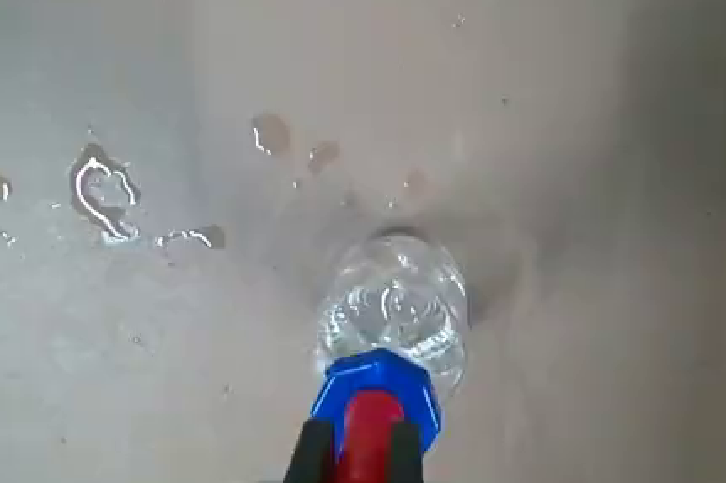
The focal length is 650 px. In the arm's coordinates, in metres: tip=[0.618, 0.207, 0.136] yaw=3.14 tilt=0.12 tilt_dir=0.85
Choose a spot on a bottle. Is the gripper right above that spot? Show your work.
Bottle: pixel (395, 298)
Going straight down, the gripper lands at: (364, 453)
Error right in the image ≈ 0.001 m
Error up in the image ≈ 0.015 m
Image right, in the arm's axes = (cos(yaw), sin(yaw)) = (cos(3.14), sin(3.14)) = (-1.000, 0.002)
Image up, in the arm's axes = (-sin(yaw), cos(yaw)) = (-0.002, -1.000)
Move = error right × image right + error up × image up = 0.001 × (-1.000, 0.002) + 0.015 × (-0.002, -1.000) = (-0.001, -0.015) m
New position = tip + move = (0.618, 0.207) + (-0.001, -0.015) = (0.617, 0.192) m
Distance to move = √((-0.001)² + (-0.015)²) = 0.015 m
Lined up (within 0.02 m)? 0.015 < 0.02, so yes
